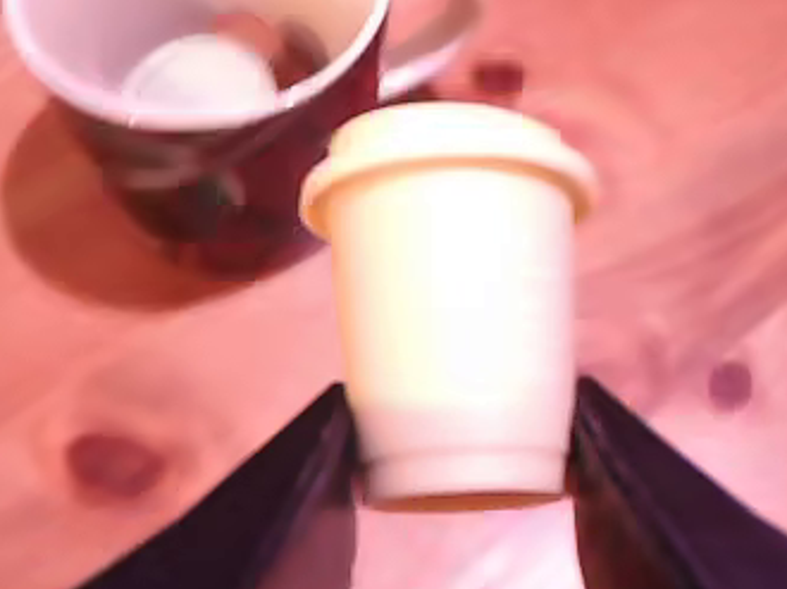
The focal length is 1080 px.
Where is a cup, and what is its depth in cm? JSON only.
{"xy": [447, 203], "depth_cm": 11.9}
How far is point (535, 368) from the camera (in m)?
0.118
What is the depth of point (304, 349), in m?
0.269
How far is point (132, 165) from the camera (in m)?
0.228
